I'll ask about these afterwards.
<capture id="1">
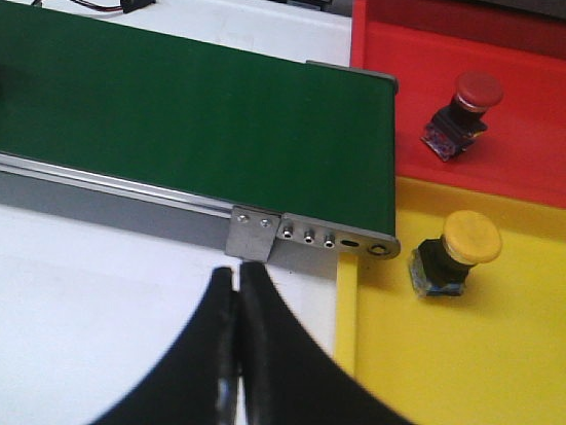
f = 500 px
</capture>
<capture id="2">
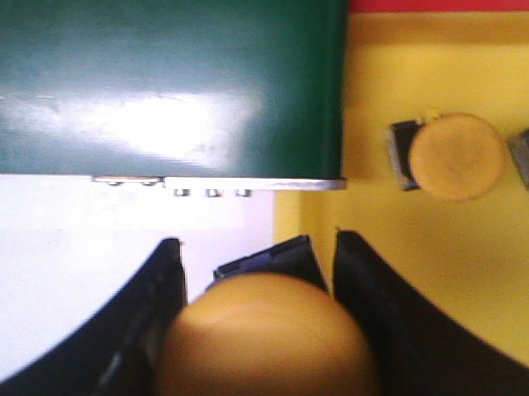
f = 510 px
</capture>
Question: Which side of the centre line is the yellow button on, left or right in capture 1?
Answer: right

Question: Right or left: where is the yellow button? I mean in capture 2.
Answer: right

